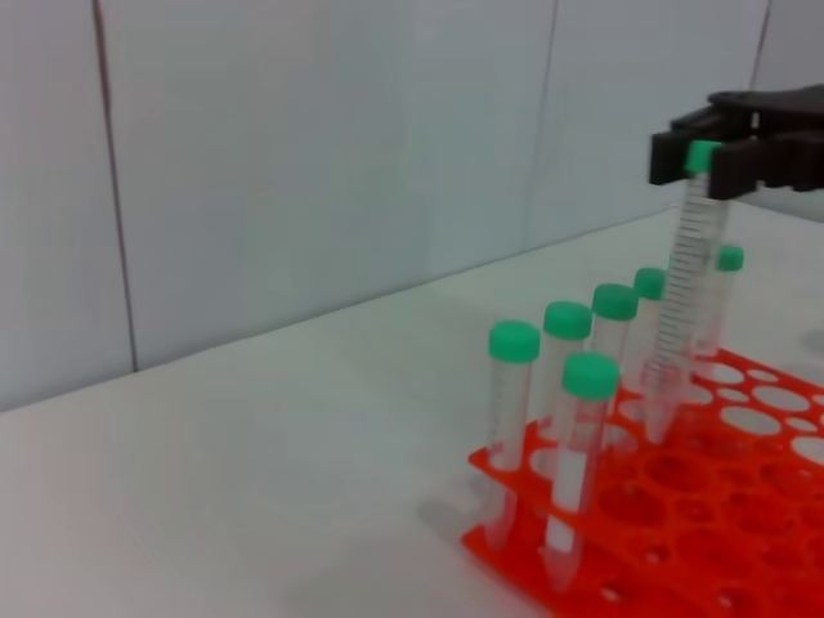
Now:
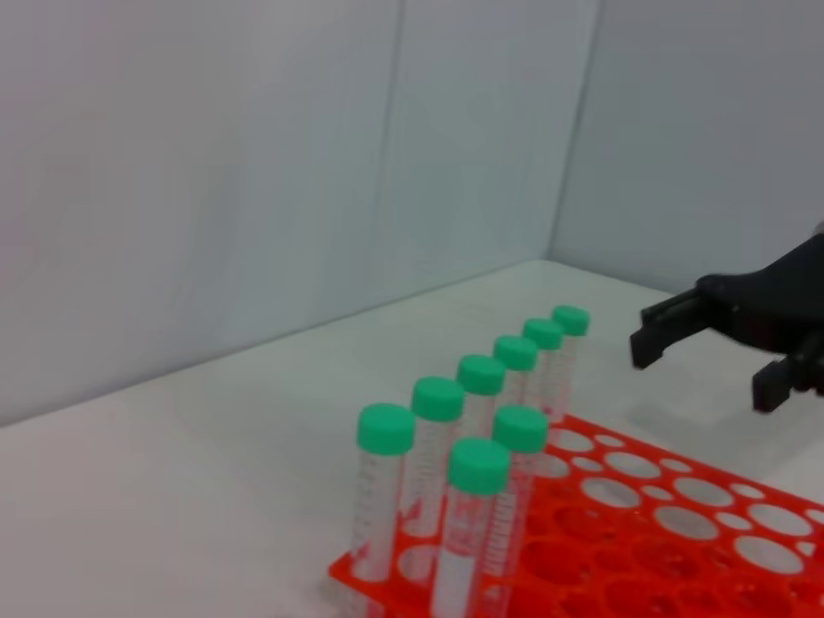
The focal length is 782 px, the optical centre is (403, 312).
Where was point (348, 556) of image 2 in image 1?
[485, 450]
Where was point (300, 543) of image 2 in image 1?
[455, 446]
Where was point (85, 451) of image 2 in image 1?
[285, 362]
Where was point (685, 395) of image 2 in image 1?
out of view
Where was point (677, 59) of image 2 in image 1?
out of view
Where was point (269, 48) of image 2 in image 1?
out of view
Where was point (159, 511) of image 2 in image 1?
[340, 412]
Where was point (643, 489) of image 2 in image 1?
[784, 418]
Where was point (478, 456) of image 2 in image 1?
[591, 366]
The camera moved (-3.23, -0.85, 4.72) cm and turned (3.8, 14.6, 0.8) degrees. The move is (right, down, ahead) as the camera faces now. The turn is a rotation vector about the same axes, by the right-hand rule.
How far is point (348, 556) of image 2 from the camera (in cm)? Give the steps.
Same point in image 1: (485, 450)
Lens distortion: small
Corrected for the turn = (485, 450) rotated by (-3.8, -14.6, -0.8) degrees = (287, 506)
Disparity in x = 287 - 348 = -61 px
Pixels from centre = 287 - 403 = -116 px
Depth = (focal length * move right - pixels from centre * move ahead) / disparity = (782 * (-3.23) - (-116) * 4.72) / (-61) = (-2525.86 - (-547.52)) / (-61) = -1978.34 / (-61) = 32.4 cm
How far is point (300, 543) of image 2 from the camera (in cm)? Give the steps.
Same point in image 1: (455, 446)
Lens distortion: small
Corrected for the turn = (455, 446) rotated by (-3.8, -14.6, -0.8) degrees = (255, 504)
Disparity in x = 255 - 300 = -45 px
Pixels from centre = 255 - 403 = -148 px
Depth = (focal length * move right - pixels from centre * move ahead) / disparity = (782 * (-3.23) - (-148) * 4.72) / (-45) = (-2525.86 - (-698.56)) / (-45) = -1827.3 / (-45) = 40.6 cm
